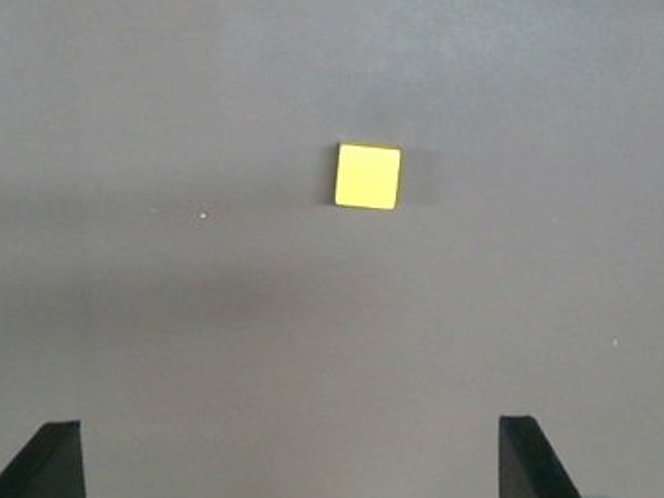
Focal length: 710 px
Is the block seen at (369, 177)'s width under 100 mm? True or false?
True.
